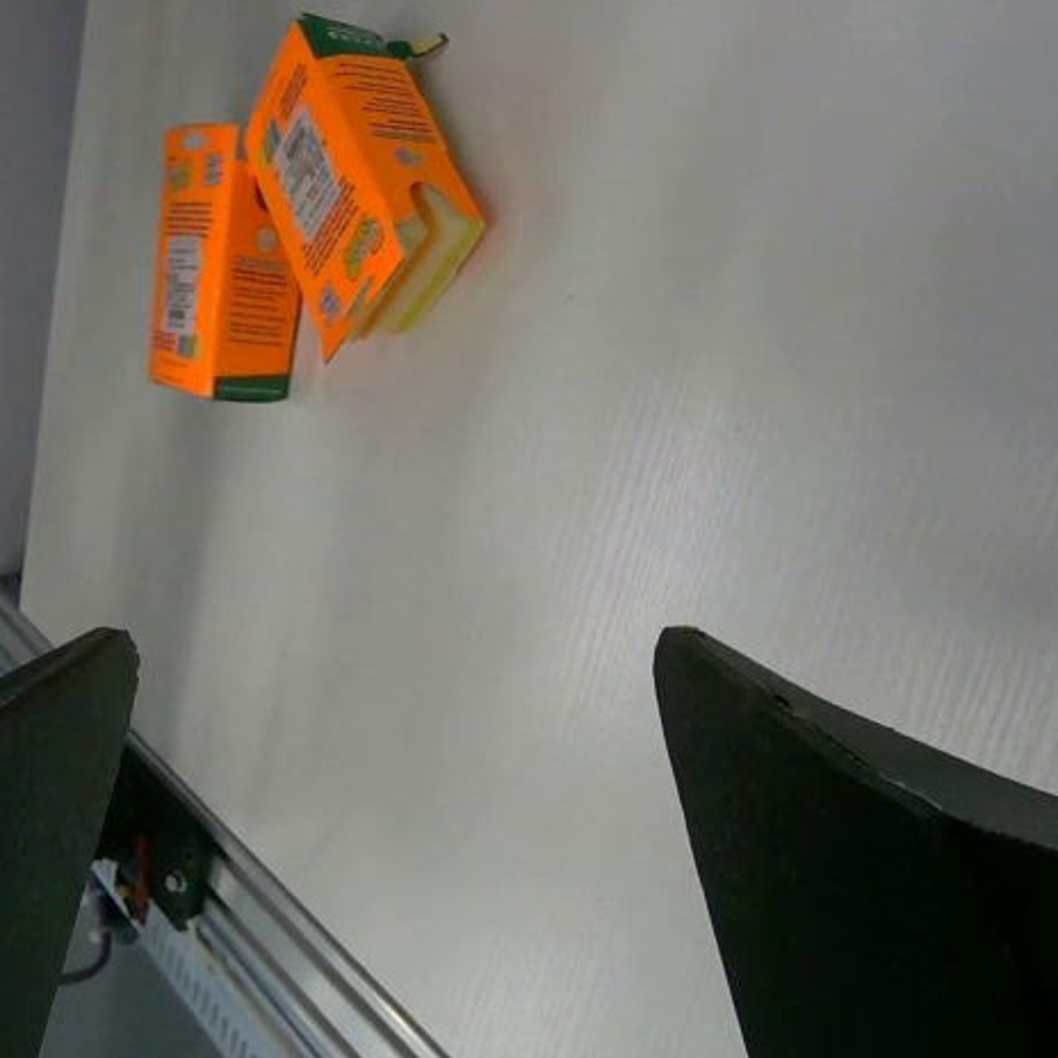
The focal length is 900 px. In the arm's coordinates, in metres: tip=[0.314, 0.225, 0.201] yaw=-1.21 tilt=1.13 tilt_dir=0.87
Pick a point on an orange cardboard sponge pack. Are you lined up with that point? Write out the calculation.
Orange cardboard sponge pack: pixel (375, 215)
Where the gripper would land if it went straight down: (811, 601)
Gap right in the picture ~ -0.140 m
Gap up in the picture ~ 0.142 m
Picture right, in the arm's axes = (cos(yaw), sin(yaw)) = (cos(-1.21), sin(-1.21)) = (0.353, -0.936)
Picture up, in the arm's axes = (-sin(yaw), cos(yaw)) = (0.936, 0.353)
Move = gap right * picture right + gap up * picture up = -0.140 * (0.353, -0.936) + 0.142 * (0.936, 0.353) = (0.083, 0.181) m
New position = tip + move = (0.314, 0.225) + (0.083, 0.181) = (0.397, 0.406) m
Distance to move = sqrt(0.083**2 + 0.181**2) = 0.199 m
Lined up (within 0.02 m)? 0.199 >= 0.02, so no
